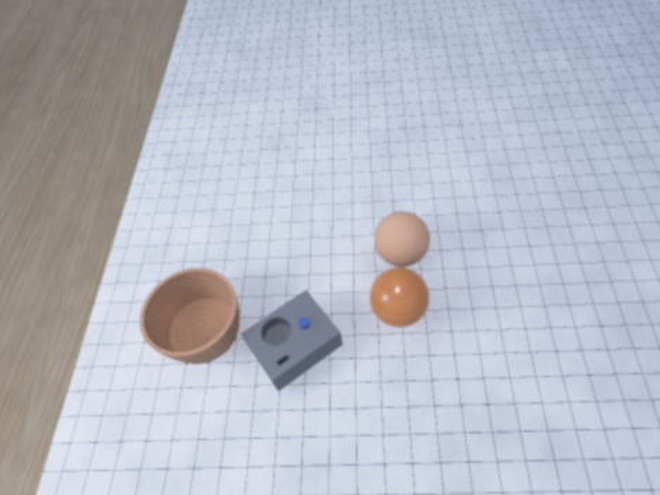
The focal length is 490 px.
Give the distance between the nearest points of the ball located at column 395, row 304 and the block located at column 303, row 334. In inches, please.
1.7

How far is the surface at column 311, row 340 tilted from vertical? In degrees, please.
89

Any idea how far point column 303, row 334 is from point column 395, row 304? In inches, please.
4.1

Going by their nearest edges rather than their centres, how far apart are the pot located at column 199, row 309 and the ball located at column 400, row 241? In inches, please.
6.6

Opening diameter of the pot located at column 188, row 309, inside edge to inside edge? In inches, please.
3.8

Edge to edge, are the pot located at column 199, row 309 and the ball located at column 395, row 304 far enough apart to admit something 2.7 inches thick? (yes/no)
yes

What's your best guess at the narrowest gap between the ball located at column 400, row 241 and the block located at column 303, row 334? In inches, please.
3.7

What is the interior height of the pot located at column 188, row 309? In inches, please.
1.9

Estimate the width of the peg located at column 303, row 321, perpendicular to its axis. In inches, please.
0.5

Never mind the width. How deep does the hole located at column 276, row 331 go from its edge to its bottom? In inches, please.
0.7

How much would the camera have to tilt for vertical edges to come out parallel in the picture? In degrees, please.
56

